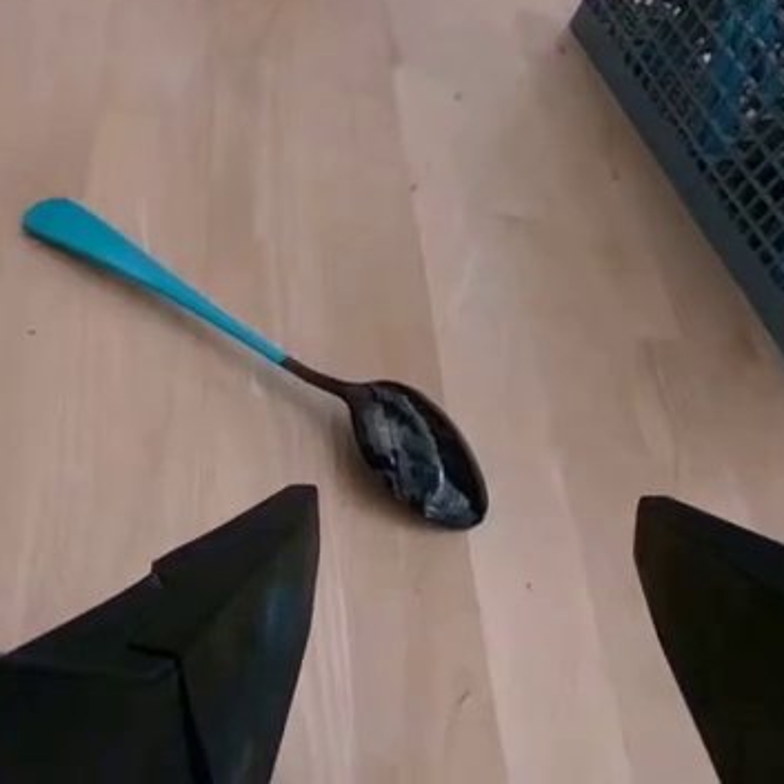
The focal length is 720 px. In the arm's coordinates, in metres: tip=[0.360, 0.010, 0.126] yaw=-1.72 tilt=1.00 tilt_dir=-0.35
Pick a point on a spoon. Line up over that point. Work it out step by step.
Spoon: at (411, 440)
Spot straight below the gripper: (311, 695)
Offset right in the image ≈ 0.025 m
Offset up in the image ≈ 0.083 m
Image right, in the arm's axes = (cos(yaw), sin(yaw)) = (cos(-1.72), sin(-1.72)) = (-0.149, -0.989)
Image up, in the arm's axes = (-sin(yaw), cos(yaw)) = (0.989, -0.149)
Move = offset right * image right + offset up * image up = 0.025 * (-0.149, -0.989) + 0.083 * (0.989, -0.149) = (0.078, -0.037) m
Goal = tip + move = (0.360, 0.010) + (0.078, -0.037) = (0.438, -0.027) m
Distance to move = sqrt(0.078^2 + (-0.037)^2) = 0.086 m
Already lined up (within 0.02 m)? 0.086 >= 0.02, so no
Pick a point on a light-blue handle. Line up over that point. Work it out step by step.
Light-blue handle: at (61, 220)
Spot straight below the gripper: (311, 695)
Offset right in the image ≈ -0.109 m
Offset up in the image ≈ 0.148 m
Image right, in the arm's axes = (cos(yaw), sin(yaw)) = (cos(-1.72), sin(-1.72)) = (-0.149, -0.989)
Image up, in the arm's axes = (-sin(yaw), cos(yaw)) = (0.989, -0.149)
Move = offset right * image right + offset up * image up = -0.109 * (-0.149, -0.989) + 0.148 * (0.989, -0.149) = (0.163, 0.086) m
Goal = tip + move = (0.360, 0.010) + (0.163, 0.086) = (0.523, 0.096) m
Distance to move = sqrt(0.163^2 + 0.086^2) = 0.184 m
Already lined up (within 0.02 m)? 0.184 >= 0.02, so no
